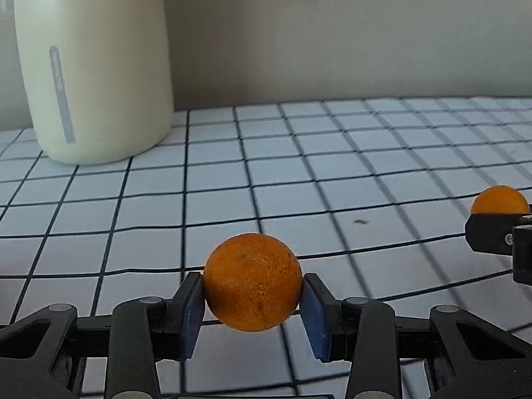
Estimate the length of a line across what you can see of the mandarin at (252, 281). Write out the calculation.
Real size: about 3.6 cm
Edge pixels: (252, 233), (252, 331)
Size in the image = 331 - 233 = 98 px
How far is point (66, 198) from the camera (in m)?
0.290
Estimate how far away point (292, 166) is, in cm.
32.0
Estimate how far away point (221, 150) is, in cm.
34.8
